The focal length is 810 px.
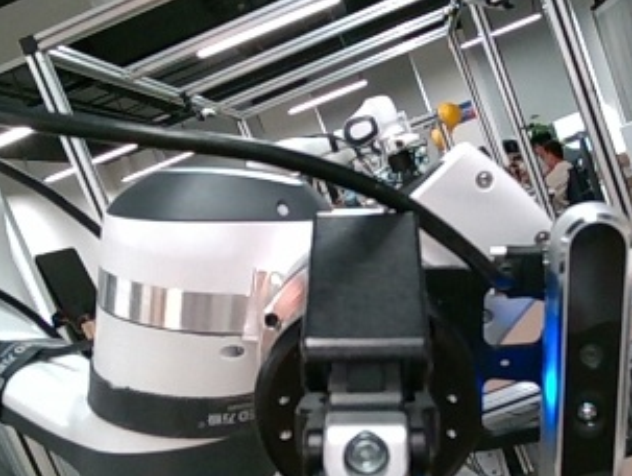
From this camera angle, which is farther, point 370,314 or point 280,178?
point 280,178

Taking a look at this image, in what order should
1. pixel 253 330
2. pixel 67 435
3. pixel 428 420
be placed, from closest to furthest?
1. pixel 428 420
2. pixel 253 330
3. pixel 67 435

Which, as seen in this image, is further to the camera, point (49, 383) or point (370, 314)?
point (49, 383)

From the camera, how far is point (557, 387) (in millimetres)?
290

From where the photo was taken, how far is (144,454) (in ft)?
1.17

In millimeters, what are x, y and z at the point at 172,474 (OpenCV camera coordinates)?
(-65, 107, 358)

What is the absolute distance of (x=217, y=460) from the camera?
1.165 ft

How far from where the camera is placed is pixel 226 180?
335mm

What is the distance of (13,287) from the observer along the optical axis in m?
0.50

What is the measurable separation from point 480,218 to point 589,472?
112 millimetres

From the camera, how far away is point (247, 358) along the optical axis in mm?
334

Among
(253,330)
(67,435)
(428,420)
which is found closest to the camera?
(428,420)

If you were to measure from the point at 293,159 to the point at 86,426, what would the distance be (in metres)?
0.17

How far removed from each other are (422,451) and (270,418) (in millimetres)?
92

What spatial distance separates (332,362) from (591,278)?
4.14 inches

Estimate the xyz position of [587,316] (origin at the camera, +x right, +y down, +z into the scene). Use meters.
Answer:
(0.098, 0.028, 0.284)

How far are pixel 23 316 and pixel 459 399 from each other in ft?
0.99

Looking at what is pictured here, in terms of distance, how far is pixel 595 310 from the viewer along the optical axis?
0.28 m

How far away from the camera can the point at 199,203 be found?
0.33 metres

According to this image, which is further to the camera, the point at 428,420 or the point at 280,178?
the point at 280,178

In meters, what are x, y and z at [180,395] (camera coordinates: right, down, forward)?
(-0.057, 0.067, 0.340)

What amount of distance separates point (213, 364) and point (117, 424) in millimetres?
62

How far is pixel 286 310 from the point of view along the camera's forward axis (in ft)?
1.02
